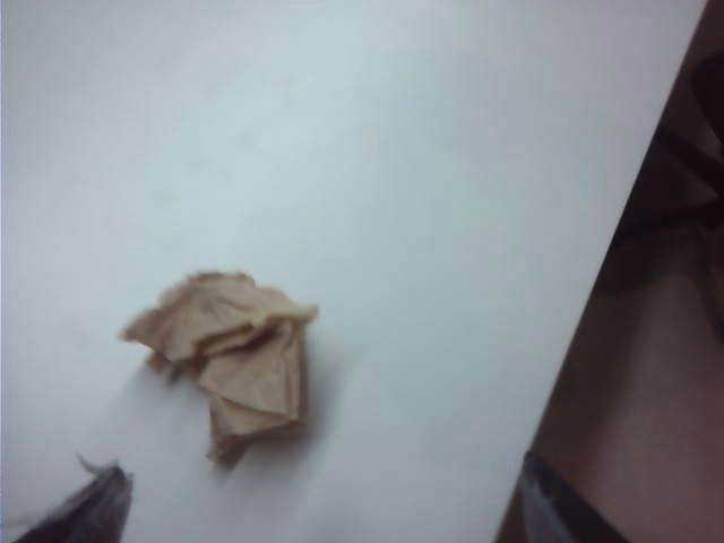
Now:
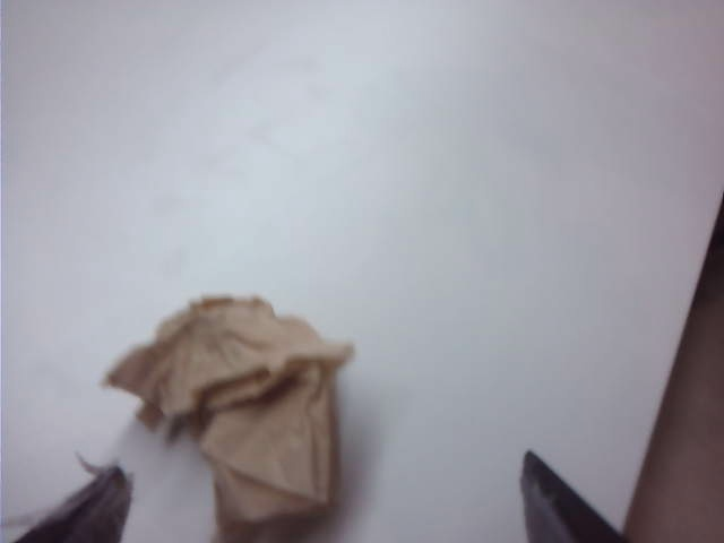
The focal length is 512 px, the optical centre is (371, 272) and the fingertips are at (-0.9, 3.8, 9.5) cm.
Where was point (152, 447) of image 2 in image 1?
[157, 386]
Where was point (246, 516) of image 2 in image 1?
[235, 431]
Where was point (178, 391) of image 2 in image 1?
[179, 343]
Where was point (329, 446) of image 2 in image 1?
[299, 379]
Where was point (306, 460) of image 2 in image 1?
[281, 390]
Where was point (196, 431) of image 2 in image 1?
[194, 373]
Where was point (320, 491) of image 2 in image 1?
[292, 411]
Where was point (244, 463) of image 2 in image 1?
[233, 393]
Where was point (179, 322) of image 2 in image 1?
[180, 291]
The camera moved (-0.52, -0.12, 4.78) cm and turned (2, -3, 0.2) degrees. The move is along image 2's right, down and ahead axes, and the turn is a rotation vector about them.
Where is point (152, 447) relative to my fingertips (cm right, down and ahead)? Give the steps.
In image 1: (157, 386)
Lens distortion: small
Corrected for the turn = (157, 386) rotated by (-2, 3, -0.2) degrees = (187, 403)
Shift in y = 403 - 447 = -44 px
Pixels from centre = 403 - 272 = 131 px
Depth = (focal length × move down - pixels from centre × move ahead) / shift = (512 × (-0.12) - 131 × 4.78) / (-44) = (-61.44 - 626.18) / (-44) = -687.62 / (-44) = 15.6 cm
Right of the camera = (x - centre x) × depth / focal length = (152 - 371) × 15.6 / 512 = -6.7 cm
Down from the camera = (y - centre y) × depth / focal length = (447 - 272) × 15.6 / 512 = 5.3 cm
Offset = (right, down, depth) - fingertips = (-6.7, 5.3, 15.6) - (-0.9, 3.8, 9.5) = (-5.8, 1.5, 6.1) cm
Between the fingers? no
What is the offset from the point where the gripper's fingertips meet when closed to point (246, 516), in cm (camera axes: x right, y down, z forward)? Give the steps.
In image 1: (235, 431)
Lens distortion: small
Corrected for the turn = (235, 431) rotated by (-2, 3, -0.2) degrees = (263, 449)
Shift in y = 449 - 516 = -67 px
Pixels from centre = 449 - 272 = 177 px
Depth = (focal length × move down - pixels from centre × move ahead) / shift = (512 × (-0.12) - 177 × 4.78) / (-67) = (-61.44 - 846.06) / (-67) = -907.5 / (-67) = 13.5 cm
Right of the camera = (x - centre x) × depth / focal length = (246 - 371) × 13.5 / 512 = -3.3 cm
Down from the camera = (y - centre y) × depth / focal length = (516 - 272) × 13.5 / 512 = 6.4 cm
Offset = (right, down, depth) - fingertips = (-3.3, 6.4, 13.5) - (-0.9, 3.8, 9.5) = (-2.4, 2.6, 4.0) cm
Between the fingers? no
